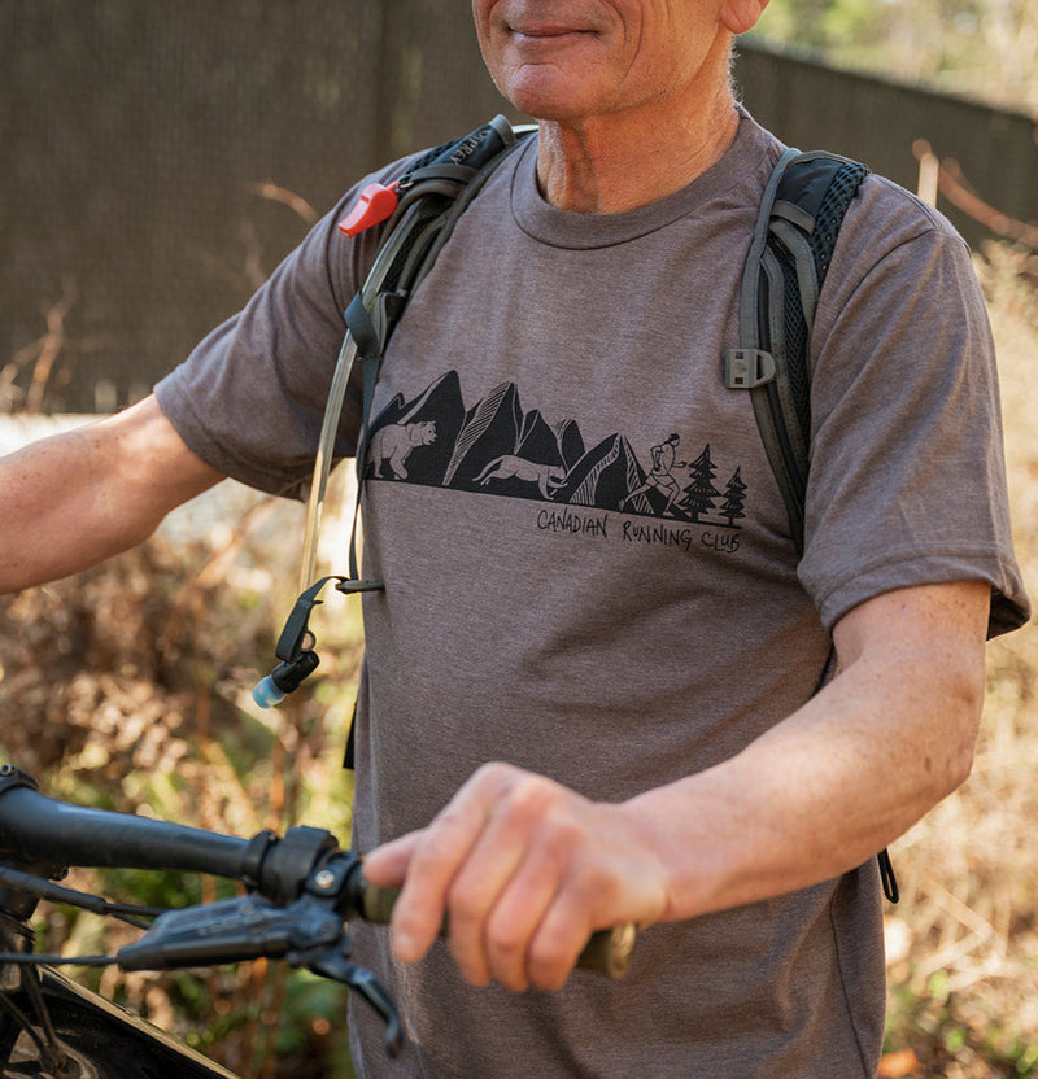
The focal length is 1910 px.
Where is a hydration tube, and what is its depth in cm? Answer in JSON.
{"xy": [373, 340], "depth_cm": 144.8}
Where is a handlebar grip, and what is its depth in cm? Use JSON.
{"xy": [591, 959], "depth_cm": 92.4}
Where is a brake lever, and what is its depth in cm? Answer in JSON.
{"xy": [264, 939], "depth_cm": 95.1}
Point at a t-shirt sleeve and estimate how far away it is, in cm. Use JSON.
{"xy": [905, 418], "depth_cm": 117.2}
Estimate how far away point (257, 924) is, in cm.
95.8
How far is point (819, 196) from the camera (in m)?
1.287
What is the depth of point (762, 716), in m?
1.296
